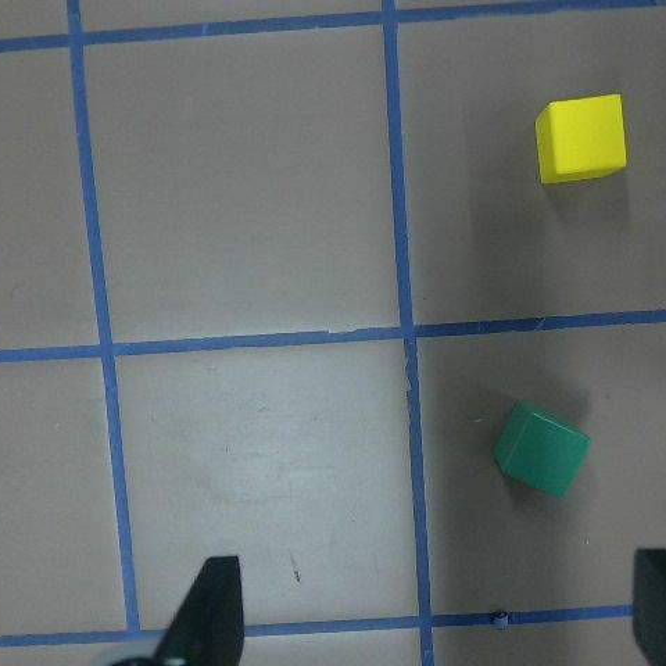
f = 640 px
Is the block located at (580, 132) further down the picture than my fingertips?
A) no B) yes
A)
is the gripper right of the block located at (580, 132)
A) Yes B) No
B)
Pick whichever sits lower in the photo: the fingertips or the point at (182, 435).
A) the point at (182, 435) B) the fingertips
B)
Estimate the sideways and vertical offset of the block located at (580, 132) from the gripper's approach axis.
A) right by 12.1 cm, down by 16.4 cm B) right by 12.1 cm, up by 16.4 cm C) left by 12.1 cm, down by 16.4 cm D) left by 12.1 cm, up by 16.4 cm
B)
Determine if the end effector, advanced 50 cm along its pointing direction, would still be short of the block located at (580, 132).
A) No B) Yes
A)
